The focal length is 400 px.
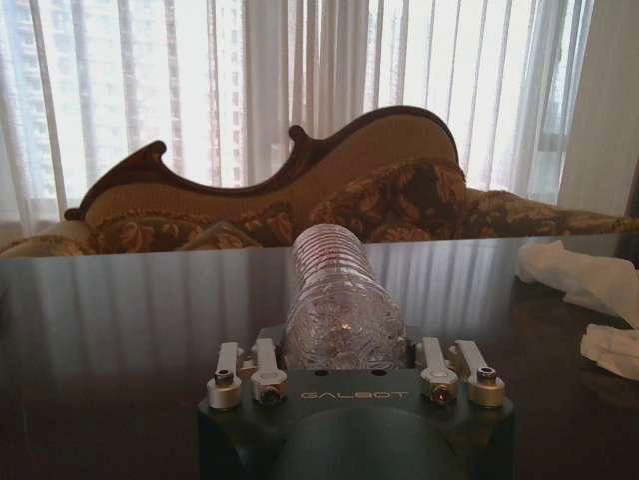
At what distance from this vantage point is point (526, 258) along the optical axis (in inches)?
14.36

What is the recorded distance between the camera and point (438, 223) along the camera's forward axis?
157.3cm

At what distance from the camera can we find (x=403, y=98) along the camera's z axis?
2.39 m

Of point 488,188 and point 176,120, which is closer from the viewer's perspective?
point 176,120

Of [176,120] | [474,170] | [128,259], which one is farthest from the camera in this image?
[474,170]

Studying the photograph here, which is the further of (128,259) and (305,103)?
(305,103)

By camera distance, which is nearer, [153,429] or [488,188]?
[153,429]

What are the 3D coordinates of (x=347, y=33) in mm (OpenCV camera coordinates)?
(154, -1195, 2211)

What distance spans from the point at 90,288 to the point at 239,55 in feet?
6.62

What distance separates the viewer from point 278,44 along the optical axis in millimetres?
2100

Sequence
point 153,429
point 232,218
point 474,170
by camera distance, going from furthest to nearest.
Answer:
point 474,170
point 232,218
point 153,429

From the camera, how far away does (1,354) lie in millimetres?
235

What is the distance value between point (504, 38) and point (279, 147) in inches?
63.03

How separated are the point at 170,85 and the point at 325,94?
33.01 inches

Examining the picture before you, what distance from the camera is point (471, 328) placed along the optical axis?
0.29 meters

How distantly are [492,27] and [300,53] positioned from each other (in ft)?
4.11

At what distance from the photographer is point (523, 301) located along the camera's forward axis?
0.34 meters

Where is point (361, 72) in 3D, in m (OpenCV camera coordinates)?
(0.241, -1.009, 2.293)

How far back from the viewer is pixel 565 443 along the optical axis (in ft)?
0.59

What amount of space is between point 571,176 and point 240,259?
2.35 meters

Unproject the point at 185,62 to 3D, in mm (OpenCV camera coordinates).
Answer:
(-691, -929, 1990)

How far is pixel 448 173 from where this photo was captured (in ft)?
5.21

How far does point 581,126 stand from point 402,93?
99.3cm
